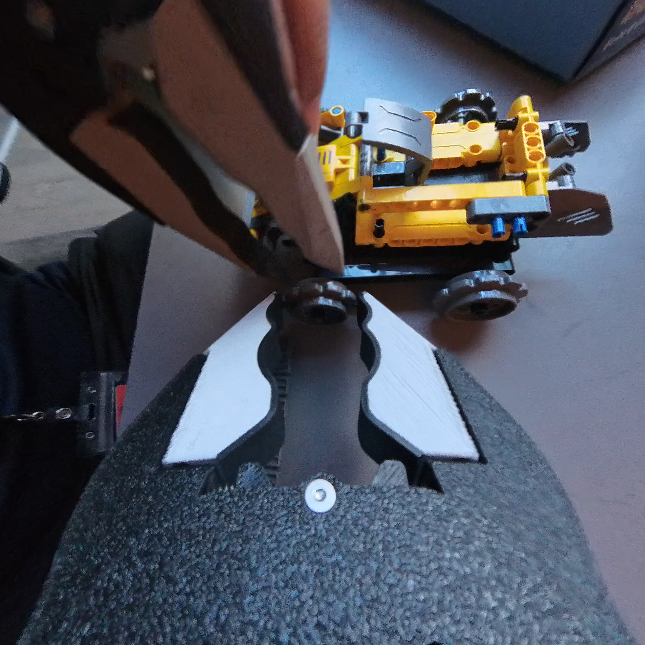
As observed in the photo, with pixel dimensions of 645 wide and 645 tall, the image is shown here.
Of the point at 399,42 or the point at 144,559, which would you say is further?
the point at 399,42

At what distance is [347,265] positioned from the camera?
153 millimetres

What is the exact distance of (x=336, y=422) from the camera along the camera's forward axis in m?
0.150

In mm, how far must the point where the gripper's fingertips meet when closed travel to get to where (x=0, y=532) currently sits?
262

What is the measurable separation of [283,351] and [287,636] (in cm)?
13.2

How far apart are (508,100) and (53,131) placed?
0.878 feet

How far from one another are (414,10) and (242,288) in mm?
297

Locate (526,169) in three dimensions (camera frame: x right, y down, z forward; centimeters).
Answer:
(8.8, -6.6, 11.7)

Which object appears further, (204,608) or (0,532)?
(0,532)

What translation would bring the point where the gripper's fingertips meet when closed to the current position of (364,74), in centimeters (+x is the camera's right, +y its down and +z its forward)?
(3.6, -19.7, 7.7)

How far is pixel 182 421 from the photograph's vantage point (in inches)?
2.75

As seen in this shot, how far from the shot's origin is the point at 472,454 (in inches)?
2.49

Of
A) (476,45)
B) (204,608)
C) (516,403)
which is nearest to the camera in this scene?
(204,608)

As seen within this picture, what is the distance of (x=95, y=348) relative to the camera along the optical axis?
0.274m

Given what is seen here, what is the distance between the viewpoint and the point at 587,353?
0.457 feet

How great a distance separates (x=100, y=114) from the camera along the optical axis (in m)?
0.086

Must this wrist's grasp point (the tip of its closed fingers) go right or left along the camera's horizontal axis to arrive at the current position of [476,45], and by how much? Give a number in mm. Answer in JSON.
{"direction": "right", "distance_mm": 125}

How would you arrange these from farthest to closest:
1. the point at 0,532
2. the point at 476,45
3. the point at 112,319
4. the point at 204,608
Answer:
the point at 112,319 > the point at 476,45 > the point at 0,532 > the point at 204,608

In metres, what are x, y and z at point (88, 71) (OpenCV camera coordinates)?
(-0.065, -0.070, 0.076)

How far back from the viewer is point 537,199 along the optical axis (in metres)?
0.110

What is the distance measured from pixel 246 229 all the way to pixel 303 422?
107 millimetres

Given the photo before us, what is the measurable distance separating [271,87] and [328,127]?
0.092 meters

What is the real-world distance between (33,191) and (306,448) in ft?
6.629

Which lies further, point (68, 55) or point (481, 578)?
point (68, 55)

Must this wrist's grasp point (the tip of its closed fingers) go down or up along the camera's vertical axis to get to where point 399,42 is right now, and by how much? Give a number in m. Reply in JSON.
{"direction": "up", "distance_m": 0.229}

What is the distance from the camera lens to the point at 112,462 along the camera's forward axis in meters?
0.061

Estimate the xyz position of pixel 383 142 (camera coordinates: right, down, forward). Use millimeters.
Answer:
(26, -76, 114)
